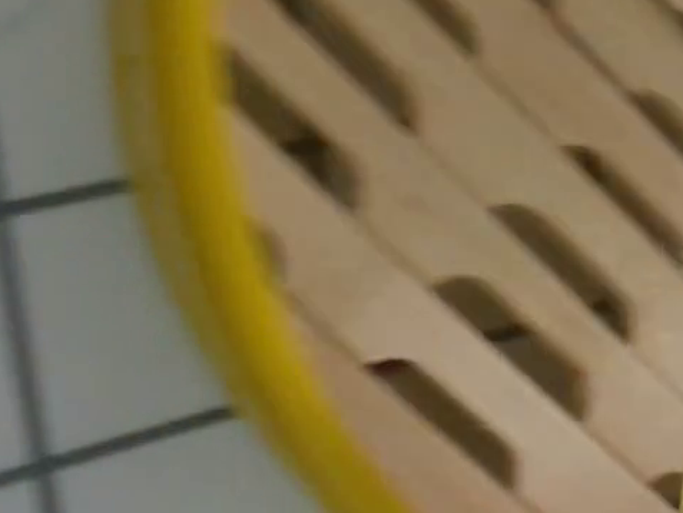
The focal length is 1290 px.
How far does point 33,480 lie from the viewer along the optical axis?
20.7 centimetres

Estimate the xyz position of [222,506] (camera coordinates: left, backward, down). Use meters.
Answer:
(0.019, -0.214, 0.040)

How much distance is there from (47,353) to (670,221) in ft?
0.329

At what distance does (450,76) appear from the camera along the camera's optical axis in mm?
197

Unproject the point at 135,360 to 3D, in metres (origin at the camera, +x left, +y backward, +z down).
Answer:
(0.032, -0.210, 0.016)

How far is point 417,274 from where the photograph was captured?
19.4cm

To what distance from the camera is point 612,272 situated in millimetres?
203

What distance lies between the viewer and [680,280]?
0.205m

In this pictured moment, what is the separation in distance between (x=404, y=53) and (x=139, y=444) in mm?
74

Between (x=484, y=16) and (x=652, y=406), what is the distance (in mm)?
67

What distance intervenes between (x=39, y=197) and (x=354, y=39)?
0.178ft

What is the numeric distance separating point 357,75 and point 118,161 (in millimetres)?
41

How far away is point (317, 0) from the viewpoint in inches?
7.69

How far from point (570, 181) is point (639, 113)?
0.057 feet

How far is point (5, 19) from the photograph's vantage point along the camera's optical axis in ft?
0.669

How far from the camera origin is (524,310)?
19.9cm

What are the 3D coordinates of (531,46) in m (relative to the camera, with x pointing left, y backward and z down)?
(-0.030, -0.202, -0.033)

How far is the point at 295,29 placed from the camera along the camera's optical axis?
7.53 inches
